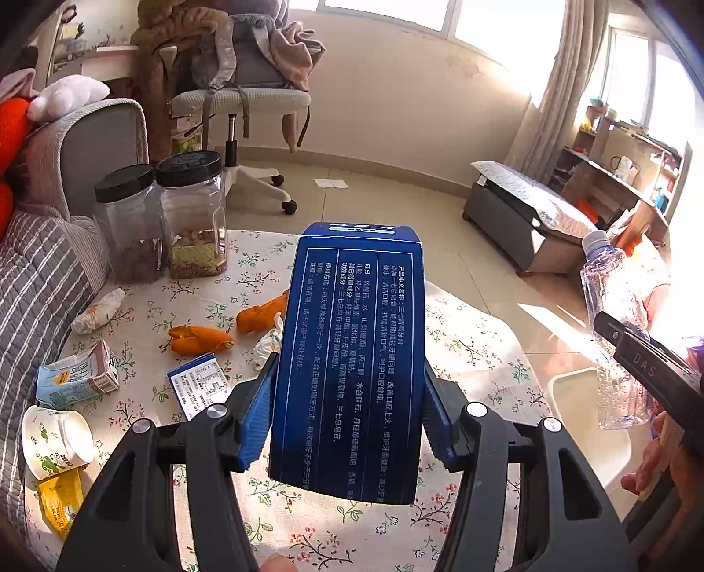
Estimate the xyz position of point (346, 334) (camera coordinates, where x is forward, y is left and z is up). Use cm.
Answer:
(10.1, 0.0, -1.6)

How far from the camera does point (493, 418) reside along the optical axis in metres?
0.07

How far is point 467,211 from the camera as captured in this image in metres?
1.39

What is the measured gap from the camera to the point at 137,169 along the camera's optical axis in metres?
0.27

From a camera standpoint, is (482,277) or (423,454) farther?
(482,277)

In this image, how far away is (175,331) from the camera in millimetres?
265

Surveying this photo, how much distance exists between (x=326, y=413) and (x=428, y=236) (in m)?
1.18

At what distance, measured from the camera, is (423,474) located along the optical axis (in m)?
0.21

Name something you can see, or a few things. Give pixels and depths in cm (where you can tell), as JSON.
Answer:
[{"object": "floral table", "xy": [475, 352], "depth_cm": 33.9}, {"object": "striped sofa", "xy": [31, 282]}, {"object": "paper cup", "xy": [57, 440]}, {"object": "yellow wrapper", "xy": [62, 497]}, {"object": "bottle", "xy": [608, 286]}, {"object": "small blue-and-white box", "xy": [200, 387], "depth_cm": 22.4}]

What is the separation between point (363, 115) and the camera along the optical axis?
1.43m

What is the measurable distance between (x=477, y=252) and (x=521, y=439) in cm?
124.6

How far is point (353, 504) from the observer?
18.7 cm

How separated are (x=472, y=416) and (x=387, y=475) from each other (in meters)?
0.04

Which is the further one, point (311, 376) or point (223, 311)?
point (223, 311)

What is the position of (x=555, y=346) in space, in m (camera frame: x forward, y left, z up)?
(0.777, -0.780, -0.207)

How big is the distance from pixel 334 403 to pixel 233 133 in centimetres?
115.8

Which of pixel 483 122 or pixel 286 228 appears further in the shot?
pixel 483 122

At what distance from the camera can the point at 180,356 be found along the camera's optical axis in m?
0.26
